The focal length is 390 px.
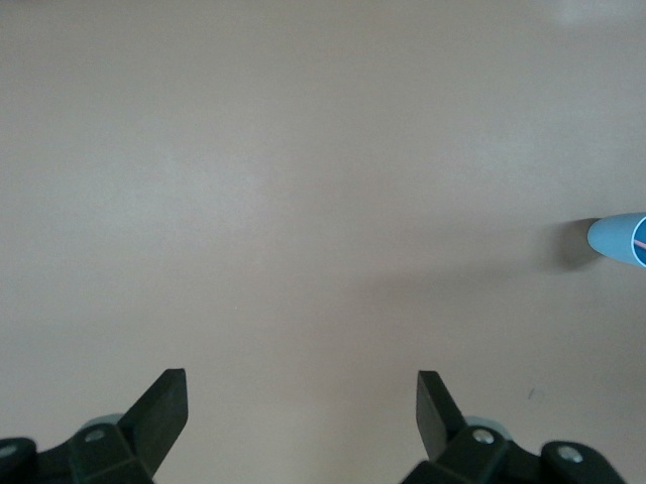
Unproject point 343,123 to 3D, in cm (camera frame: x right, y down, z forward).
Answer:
(2.6, -18.5, 58.7)

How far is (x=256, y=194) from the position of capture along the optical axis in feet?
1.95

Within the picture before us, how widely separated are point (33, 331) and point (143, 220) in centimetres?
24.9

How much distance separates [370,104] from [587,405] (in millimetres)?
596

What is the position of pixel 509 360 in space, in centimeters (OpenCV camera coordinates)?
(29.3, 18.3, 62.3)

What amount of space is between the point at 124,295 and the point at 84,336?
0.09 meters

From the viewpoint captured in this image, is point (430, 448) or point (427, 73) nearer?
point (430, 448)

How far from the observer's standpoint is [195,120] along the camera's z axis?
58.3 centimetres

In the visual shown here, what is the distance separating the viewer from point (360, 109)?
58.6 centimetres

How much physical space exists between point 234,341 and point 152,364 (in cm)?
13.5

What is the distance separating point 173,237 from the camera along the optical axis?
597mm

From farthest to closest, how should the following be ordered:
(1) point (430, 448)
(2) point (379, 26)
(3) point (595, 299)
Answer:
1. (3) point (595, 299)
2. (2) point (379, 26)
3. (1) point (430, 448)

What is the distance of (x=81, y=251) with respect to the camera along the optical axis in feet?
1.96

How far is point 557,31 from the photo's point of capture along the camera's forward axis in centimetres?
58.1

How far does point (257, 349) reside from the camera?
61.4cm

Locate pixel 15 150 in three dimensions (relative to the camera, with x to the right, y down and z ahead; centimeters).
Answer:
(-46.5, -14.4, 58.1)

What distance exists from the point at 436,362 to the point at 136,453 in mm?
570

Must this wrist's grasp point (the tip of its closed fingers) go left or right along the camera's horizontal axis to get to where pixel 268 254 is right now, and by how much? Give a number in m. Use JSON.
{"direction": "left", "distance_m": 0.077}

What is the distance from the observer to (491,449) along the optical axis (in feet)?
0.33

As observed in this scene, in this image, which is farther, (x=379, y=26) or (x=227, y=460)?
(x=227, y=460)

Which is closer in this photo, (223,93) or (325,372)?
(223,93)

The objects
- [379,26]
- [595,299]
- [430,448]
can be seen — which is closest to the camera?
[430,448]

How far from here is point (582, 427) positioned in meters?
0.64

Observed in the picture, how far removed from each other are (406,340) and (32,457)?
1.840 ft

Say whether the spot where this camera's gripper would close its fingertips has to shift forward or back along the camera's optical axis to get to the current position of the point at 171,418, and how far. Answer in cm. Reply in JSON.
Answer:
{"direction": "back", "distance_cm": 2.6}

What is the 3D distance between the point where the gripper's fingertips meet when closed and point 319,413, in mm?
505

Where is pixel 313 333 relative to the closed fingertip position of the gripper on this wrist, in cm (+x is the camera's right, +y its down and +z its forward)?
(-1.0, 7.4, 45.0)
